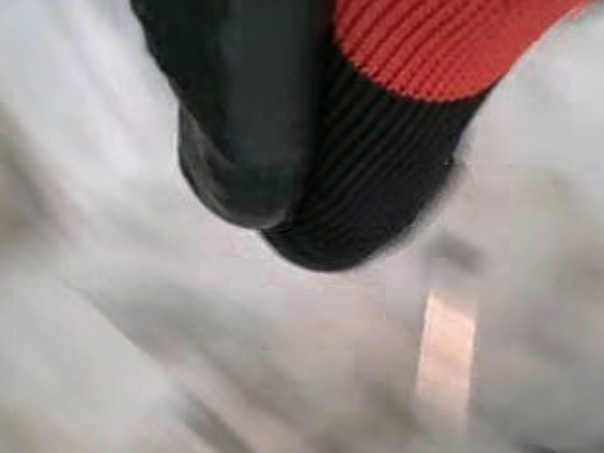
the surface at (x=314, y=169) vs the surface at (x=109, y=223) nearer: The surface at (x=314, y=169)
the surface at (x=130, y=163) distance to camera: 920mm
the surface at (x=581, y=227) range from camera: 957mm
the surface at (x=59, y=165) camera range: 921mm
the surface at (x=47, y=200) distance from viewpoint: 951mm
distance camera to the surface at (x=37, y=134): 899mm
